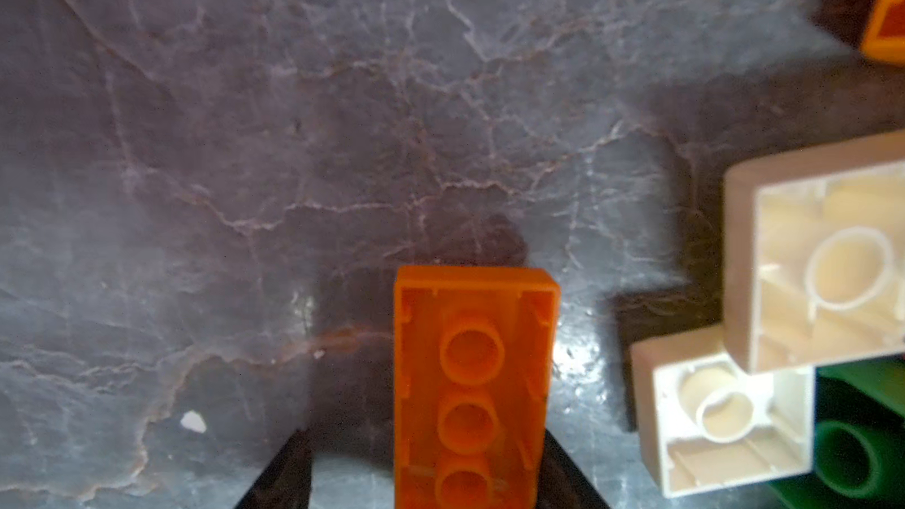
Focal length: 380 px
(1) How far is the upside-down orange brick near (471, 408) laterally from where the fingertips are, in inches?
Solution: Right by 0.4 inches.
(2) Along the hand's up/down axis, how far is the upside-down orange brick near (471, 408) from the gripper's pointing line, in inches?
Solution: Up by 0.8 inches.
